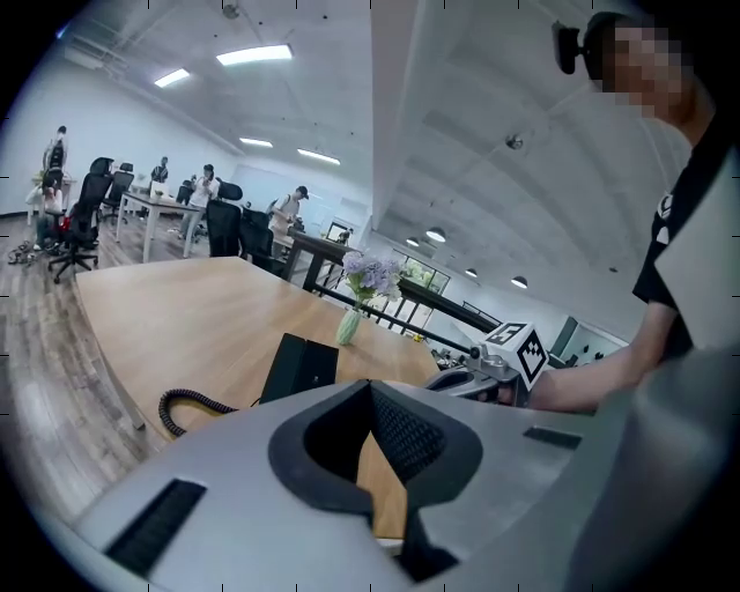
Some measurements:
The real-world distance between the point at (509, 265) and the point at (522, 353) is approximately 6.26 metres.
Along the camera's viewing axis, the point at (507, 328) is 0.23 metres out.
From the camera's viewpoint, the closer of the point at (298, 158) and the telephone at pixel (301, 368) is the telephone at pixel (301, 368).
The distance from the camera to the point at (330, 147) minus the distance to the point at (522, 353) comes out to 3.20 metres.
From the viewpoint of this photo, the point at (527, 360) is 0.17 metres away.
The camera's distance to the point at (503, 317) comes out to 5.01 metres.
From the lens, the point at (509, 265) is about 4.65 metres away.
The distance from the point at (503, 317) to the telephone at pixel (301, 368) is 6.63 metres.
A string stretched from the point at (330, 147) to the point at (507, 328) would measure 4.91 metres.
